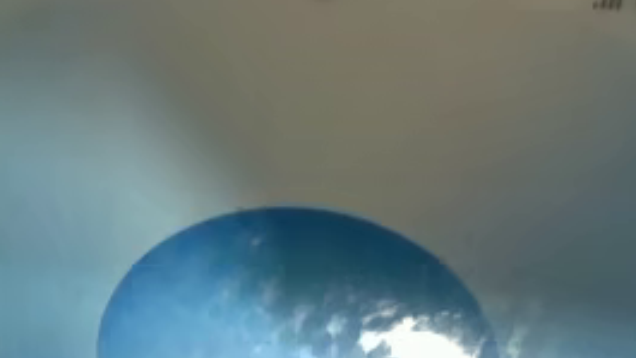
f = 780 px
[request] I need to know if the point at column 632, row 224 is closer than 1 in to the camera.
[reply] No
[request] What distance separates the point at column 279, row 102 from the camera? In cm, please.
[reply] Roughly 7.3 cm
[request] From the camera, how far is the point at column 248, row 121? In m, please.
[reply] Roughly 0.074 m
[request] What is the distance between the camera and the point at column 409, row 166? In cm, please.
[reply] Roughly 7.6 cm
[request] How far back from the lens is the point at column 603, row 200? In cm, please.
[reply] Roughly 7.8 cm
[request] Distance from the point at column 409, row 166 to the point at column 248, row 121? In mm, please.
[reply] Roughly 16 mm
